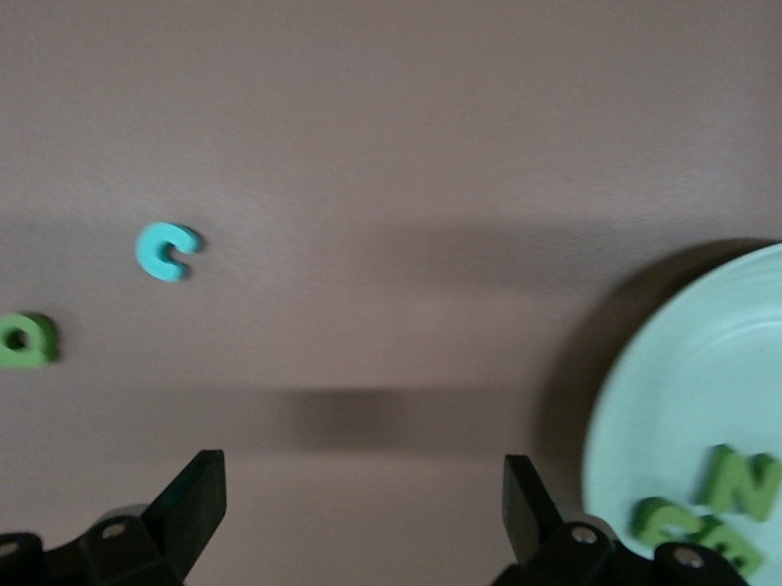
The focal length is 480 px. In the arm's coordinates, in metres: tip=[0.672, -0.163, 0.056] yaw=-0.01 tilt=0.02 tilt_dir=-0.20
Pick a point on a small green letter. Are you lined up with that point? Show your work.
Small green letter: at (28, 335)
Spot straight below the gripper: (370, 418)
Error right in the picture ≈ -0.155 m
Error up in the picture ≈ 0.043 m
Picture right, in the arm's axes = (cos(yaw), sin(yaw)) = (cos(-0.01), sin(-0.01)) = (1.000, -0.010)
Picture up, in the arm's axes = (-sin(yaw), cos(yaw)) = (0.010, 1.000)
Move = error right · picture right + error up · picture up = -0.155 · (1.000, -0.010) + 0.043 · (0.010, 1.000) = (-0.155, 0.045) m
Goal = tip + move = (0.672, -0.163) + (-0.155, 0.045) = (0.517, -0.118) m
Distance to move = √((-0.155)² + 0.045²) = 0.161 m
Lined up (within 0.02 m)? 0.161 ≥ 0.02, so no
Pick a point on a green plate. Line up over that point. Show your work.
Green plate: at (693, 387)
Spot straight below the gripper: (370, 418)
Error right in the picture ≈ 0.150 m
Error up in the picture ≈ 0.013 m
Picture right, in the arm's axes = (cos(yaw), sin(yaw)) = (cos(-0.01), sin(-0.01)) = (1.000, -0.010)
Picture up, in the arm's axes = (-sin(yaw), cos(yaw)) = (0.010, 1.000)
Move = error right · picture right + error up · picture up = 0.150 · (1.000, -0.010) + 0.013 · (0.010, 1.000) = (0.150, 0.011) m
Goal = tip + move = (0.672, -0.163) + (0.150, 0.011) = (0.822, -0.152) m
Distance to move = √(0.150² + 0.011²) = 0.150 m
Lined up before moving (within 0.02 m)? 0.150 ≥ 0.02, so no
